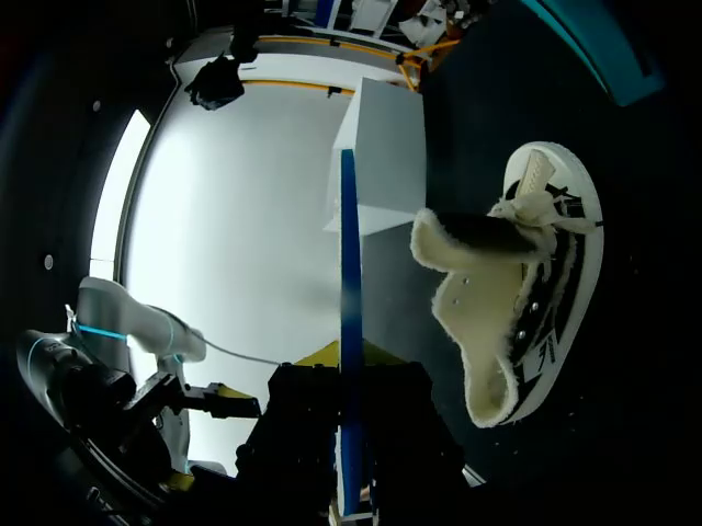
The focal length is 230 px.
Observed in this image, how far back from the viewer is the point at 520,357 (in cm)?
11.0

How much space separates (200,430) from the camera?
1209 millimetres

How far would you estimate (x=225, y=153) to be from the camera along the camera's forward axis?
1.446 metres

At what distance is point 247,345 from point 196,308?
17.95 inches

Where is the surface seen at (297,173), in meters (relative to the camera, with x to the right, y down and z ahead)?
(-0.395, -0.628, 1.567)

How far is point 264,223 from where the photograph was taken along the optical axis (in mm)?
1504

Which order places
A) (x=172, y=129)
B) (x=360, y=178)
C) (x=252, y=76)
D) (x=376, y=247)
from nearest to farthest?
(x=360, y=178) < (x=376, y=247) < (x=172, y=129) < (x=252, y=76)

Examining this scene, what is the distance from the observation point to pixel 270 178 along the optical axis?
1.522 metres

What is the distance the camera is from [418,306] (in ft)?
1.305

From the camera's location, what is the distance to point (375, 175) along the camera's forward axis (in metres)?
0.377

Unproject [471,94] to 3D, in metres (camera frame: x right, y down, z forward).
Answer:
(0.182, -0.255, 0.254)

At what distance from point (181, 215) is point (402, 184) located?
5.473 ft

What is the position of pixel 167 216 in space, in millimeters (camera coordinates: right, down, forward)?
(-1398, -333, 1320)

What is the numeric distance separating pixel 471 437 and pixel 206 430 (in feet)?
6.749

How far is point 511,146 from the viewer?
0.199m

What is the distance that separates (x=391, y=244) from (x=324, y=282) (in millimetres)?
1087

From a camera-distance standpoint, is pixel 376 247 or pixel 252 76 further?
pixel 252 76

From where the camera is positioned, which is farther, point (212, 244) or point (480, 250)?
point (212, 244)

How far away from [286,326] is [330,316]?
12.34 inches

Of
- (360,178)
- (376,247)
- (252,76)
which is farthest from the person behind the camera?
(252,76)

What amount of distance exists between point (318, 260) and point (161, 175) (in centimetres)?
149.5

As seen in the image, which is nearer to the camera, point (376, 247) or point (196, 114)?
point (376, 247)

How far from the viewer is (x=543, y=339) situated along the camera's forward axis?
11.1 cm
